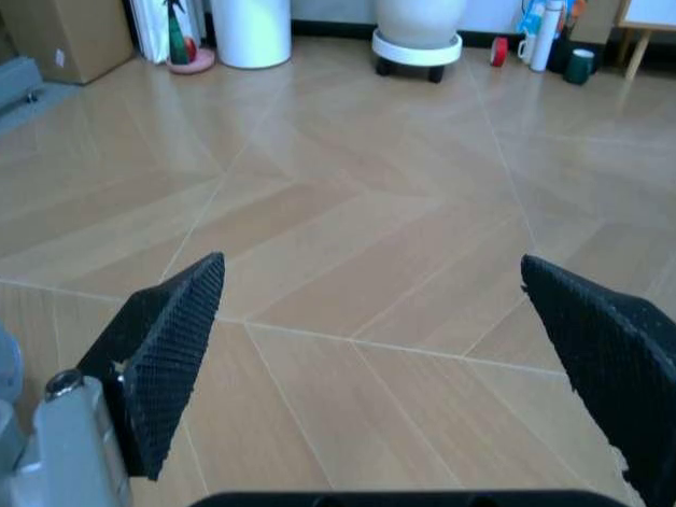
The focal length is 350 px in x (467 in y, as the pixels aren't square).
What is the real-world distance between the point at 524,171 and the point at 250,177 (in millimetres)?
798

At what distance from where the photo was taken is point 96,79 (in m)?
1.456

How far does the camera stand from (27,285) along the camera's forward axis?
0.699 m

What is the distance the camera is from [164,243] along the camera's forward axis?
0.789 meters

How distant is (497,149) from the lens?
111.4 cm

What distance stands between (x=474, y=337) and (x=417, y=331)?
0.104 meters

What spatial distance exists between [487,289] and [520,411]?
0.217 meters

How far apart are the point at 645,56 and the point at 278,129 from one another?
1858 mm

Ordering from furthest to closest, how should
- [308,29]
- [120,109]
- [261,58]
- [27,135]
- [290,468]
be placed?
1. [308,29]
2. [261,58]
3. [120,109]
4. [27,135]
5. [290,468]

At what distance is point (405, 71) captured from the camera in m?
1.587

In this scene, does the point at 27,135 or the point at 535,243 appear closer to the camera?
the point at 535,243

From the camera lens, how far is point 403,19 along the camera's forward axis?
54.67 inches

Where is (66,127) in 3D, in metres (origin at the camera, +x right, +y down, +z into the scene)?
(-0.919, -0.320, 1.168)

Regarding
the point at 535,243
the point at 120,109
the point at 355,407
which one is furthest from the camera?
the point at 120,109

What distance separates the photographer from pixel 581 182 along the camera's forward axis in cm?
99.3

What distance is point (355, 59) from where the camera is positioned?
5.535 feet

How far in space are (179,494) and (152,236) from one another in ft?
1.606

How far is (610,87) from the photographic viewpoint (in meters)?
1.490

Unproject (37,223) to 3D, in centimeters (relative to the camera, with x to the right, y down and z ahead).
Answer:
(-72.6, -5.5, 83.1)

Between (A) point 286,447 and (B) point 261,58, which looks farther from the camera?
(B) point 261,58

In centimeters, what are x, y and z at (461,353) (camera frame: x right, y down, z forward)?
(21.8, 13.3, 61.5)

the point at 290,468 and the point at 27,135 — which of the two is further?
the point at 27,135

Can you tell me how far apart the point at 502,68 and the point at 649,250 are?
1.044m
